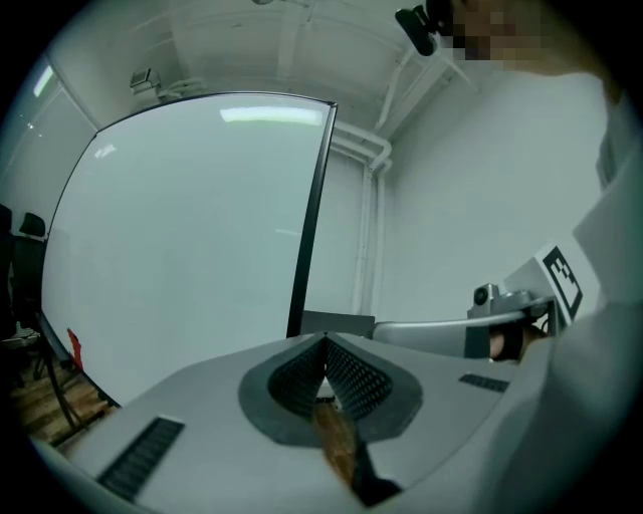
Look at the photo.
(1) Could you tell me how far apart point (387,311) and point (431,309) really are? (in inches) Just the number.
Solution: 19.7
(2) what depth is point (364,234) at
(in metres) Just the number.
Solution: 1.562
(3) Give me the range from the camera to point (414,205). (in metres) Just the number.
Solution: 1.446
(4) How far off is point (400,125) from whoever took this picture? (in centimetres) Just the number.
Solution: 157.3
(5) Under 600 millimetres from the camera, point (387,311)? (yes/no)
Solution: No
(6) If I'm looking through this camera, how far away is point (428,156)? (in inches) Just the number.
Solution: 50.4
